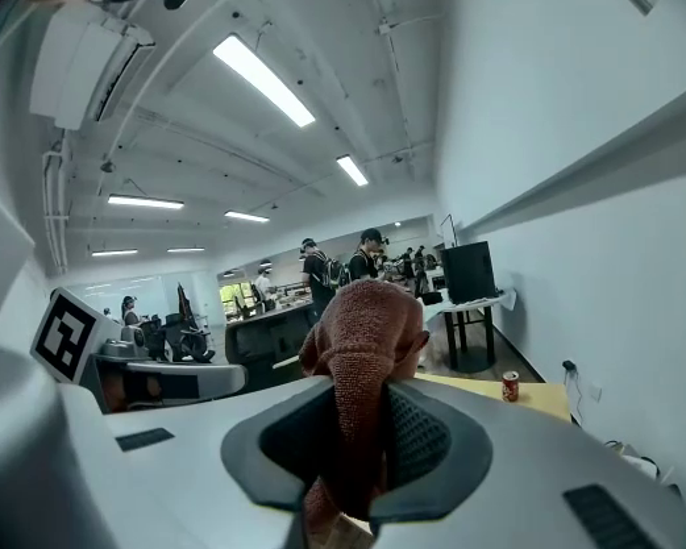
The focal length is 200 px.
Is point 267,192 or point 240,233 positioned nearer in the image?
point 267,192

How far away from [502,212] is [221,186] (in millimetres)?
4981

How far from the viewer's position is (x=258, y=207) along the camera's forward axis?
5.03m

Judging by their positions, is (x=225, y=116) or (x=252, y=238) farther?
(x=252, y=238)

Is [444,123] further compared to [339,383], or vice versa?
[444,123]

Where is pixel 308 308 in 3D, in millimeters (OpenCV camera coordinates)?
(-129, 128, 738)

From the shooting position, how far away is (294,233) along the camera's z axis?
563.1 centimetres

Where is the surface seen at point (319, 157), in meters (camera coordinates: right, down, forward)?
(-0.494, -2.281, 3.562)

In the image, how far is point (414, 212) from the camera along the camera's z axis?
486.4cm

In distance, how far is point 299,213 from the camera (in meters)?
5.52

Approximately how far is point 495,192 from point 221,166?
4.20m

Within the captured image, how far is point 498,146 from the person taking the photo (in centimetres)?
103.5

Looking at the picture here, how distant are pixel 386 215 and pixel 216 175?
4039mm

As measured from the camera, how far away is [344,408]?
0.292 feet

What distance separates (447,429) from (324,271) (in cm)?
297.3

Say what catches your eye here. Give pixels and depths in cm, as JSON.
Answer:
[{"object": "cloth", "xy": [361, 362], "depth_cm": 9.5}]

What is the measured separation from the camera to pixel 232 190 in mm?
4141

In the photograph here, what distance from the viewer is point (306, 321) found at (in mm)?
713
